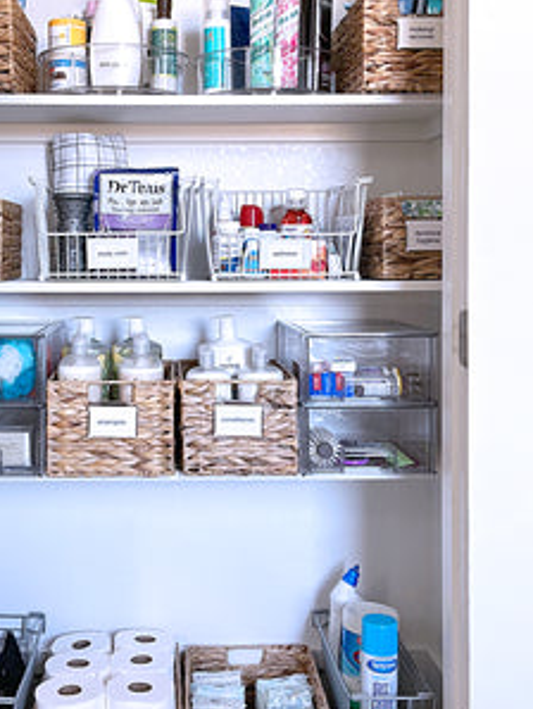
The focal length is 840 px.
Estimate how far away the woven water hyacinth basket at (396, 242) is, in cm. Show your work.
Edges: (401, 194), (401, 280)
Physical span ≈ 17.1 cm
Span in the image = 280 - 194 = 86 px
Depth = focal length × physical span / span in the image = 840 × 17.1 / 86 = 167.0 cm
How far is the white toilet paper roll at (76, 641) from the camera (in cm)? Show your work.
Edges: (50, 644), (111, 643)
Physical span ≈ 13.7 cm
Span in the image = √((111 - 50)² + (644 - 643)²) = 61 px
Depth = focal length × physical span / span in the image = 840 × 13.7 / 61 = 188.7 cm
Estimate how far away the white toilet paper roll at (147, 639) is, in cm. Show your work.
Edges: (113, 640), (174, 640)
Physical span ≈ 13.7 cm
Span in the image = 174 - 113 = 61 px
Depth = focal length × physical span / span in the image = 840 × 13.7 / 61 = 188.7 cm
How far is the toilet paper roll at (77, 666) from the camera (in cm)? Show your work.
Edges: (44, 664), (110, 665)
Physical span ≈ 13.6 cm
Span in the image = √((110 - 44)² + (665 - 664)²) = 66 px
Depth = focal length × physical span / span in the image = 840 × 13.6 / 66 = 173.1 cm
